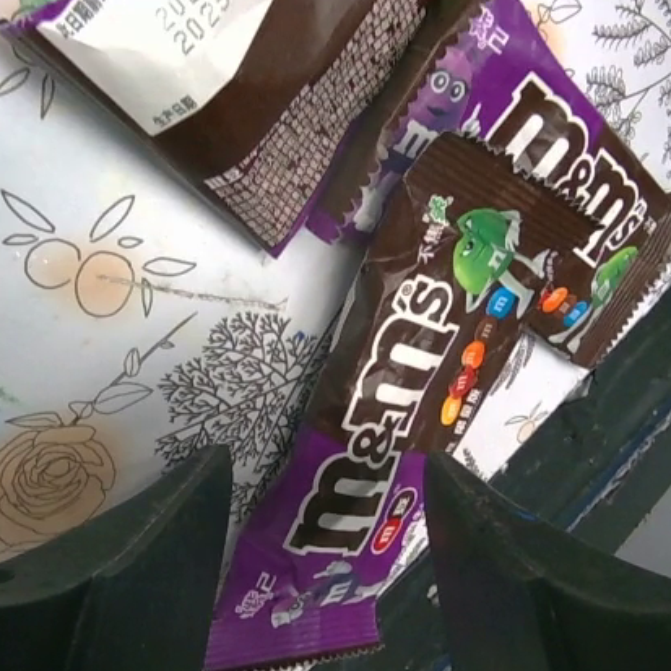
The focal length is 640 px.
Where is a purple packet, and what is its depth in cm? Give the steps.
Position in the image: (445, 288)
Endpoints: (253, 670), (514, 174)
Apparent size = √((514 - 253)² + (670 - 174)²) = 560 px
Real size ≈ 13.7 cm
Depth = focal length × real size / apparent size = 640 × 13.7 / 560 = 15.7 cm
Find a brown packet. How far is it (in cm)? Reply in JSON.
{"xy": [272, 70], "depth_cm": 10.2}
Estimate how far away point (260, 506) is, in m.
0.15
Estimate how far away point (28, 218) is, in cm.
10.9
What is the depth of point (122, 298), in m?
0.12
